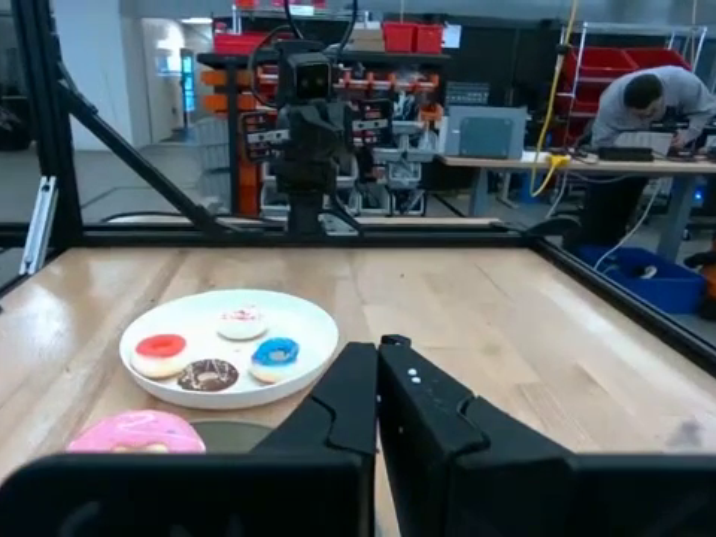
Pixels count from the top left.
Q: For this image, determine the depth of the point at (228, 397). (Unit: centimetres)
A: In camera coordinates, the point at (228, 397) has a depth of 35.2 centimetres.
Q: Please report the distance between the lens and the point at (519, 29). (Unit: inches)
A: In this image, the depth of the point at (519, 29) is roughly 162.1 inches.
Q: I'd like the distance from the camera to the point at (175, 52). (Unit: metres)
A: The point at (175, 52) lies at roughly 4.494 metres from the camera.
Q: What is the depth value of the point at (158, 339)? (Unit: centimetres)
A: From the viewpoint of this photo, the point at (158, 339) is 41.3 centimetres away.
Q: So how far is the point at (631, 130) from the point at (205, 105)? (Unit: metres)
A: The distance from the point at (631, 130) to the point at (205, 105) is 2.192 metres.
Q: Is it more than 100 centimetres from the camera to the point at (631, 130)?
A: yep
